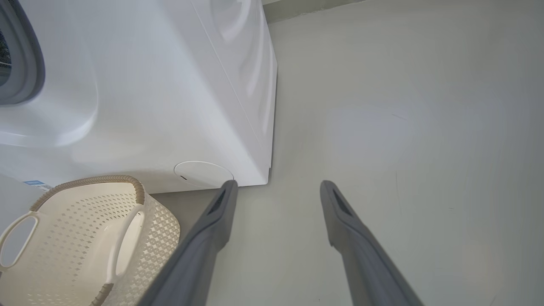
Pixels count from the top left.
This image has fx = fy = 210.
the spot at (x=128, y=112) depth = 25 centimeters
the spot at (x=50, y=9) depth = 17 centimeters
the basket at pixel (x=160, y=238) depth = 35 centimeters
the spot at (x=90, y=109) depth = 26 centimeters
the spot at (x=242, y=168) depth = 37 centimeters
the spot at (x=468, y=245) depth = 28 centimeters
